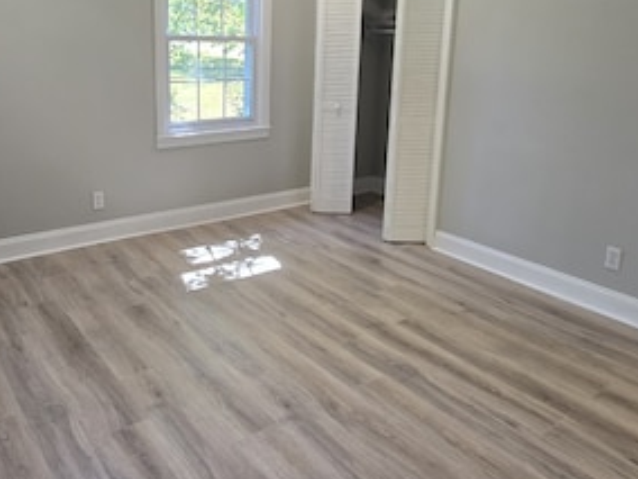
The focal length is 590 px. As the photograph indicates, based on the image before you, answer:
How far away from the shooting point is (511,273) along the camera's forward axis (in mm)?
3794

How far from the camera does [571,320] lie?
10.8 ft

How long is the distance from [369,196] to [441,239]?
60.4 inches

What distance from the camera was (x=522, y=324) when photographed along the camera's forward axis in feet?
10.5

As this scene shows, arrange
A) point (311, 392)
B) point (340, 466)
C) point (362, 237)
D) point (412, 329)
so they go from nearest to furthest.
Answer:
point (340, 466), point (311, 392), point (412, 329), point (362, 237)

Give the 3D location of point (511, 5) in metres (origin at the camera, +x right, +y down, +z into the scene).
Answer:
(1.13, -1.40, 3.43)

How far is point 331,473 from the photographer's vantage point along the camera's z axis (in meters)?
2.11

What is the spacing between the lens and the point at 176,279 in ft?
11.5

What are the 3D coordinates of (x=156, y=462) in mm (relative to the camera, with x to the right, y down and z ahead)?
(-566, 746, 2113)

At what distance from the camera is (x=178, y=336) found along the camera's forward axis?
2905 millimetres

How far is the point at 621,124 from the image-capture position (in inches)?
122

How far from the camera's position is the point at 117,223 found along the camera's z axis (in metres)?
4.08

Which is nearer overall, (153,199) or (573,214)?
(573,214)

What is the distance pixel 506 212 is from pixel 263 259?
5.13 ft

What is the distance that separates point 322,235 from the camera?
445 cm

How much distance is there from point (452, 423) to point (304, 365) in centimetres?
68

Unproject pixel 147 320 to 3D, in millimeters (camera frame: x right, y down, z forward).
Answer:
(-879, 391, 3033)

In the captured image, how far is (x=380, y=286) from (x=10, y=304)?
205 cm

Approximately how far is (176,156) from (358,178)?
205cm

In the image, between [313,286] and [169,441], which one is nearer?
[169,441]

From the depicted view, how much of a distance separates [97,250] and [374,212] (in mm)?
2294

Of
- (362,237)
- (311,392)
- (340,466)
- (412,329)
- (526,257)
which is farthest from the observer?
(362,237)

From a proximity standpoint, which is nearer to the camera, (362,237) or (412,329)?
(412,329)
